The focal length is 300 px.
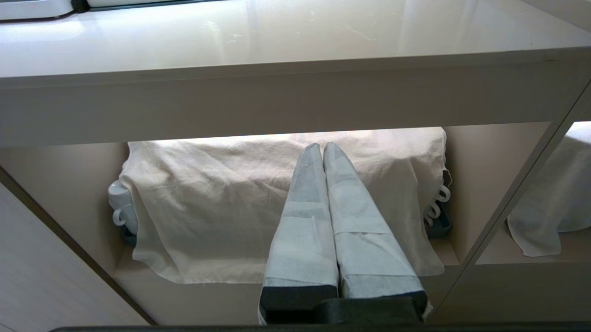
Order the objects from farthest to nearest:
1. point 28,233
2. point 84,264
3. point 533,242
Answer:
1. point 533,242
2. point 84,264
3. point 28,233

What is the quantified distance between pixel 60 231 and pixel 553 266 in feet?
3.48

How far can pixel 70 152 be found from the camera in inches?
23.42

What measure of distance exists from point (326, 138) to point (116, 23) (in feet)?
1.43

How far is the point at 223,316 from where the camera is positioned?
0.86 meters

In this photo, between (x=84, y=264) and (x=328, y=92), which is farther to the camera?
(x=84, y=264)

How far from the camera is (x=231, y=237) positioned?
2.325 feet

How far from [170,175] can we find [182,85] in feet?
1.21

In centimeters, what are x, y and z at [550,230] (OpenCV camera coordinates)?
(58.5, 14.7, 68.3)

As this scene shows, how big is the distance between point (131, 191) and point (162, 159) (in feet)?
0.31

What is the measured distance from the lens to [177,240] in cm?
70.9

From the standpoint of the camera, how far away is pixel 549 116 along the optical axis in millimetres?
407

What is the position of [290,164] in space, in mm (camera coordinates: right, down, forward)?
(-10, -2, 676)

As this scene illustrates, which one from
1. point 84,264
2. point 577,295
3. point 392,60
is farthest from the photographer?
point 577,295

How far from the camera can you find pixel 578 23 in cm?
37.3

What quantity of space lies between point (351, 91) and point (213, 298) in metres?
0.65

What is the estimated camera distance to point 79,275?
0.66m

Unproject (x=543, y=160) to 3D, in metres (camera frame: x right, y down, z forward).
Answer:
(0.384, -0.008, 0.462)

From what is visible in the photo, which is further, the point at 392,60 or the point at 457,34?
the point at 457,34

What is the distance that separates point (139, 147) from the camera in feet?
2.36

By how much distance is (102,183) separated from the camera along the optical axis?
681mm

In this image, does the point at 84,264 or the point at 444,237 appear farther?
the point at 444,237

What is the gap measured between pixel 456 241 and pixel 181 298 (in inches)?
27.56
